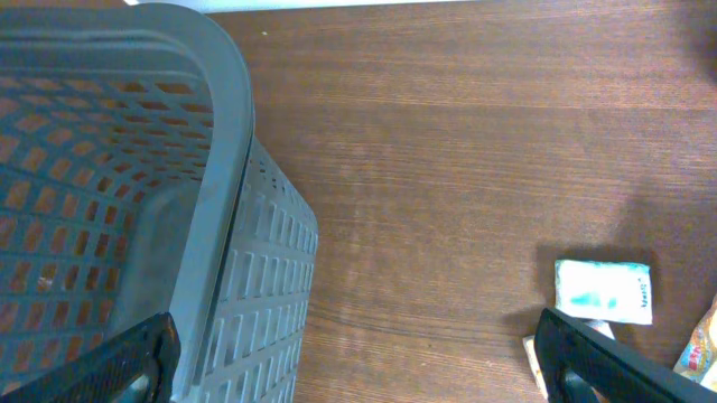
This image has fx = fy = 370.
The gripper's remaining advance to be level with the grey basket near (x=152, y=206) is 32 centimetres.
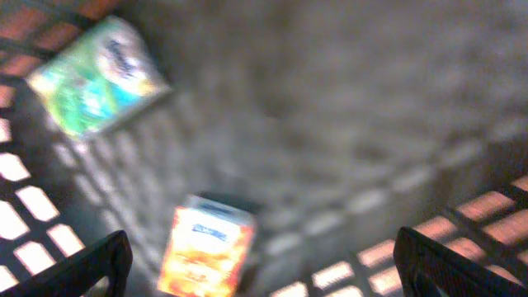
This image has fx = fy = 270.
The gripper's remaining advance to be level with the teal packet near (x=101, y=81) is 10 centimetres.
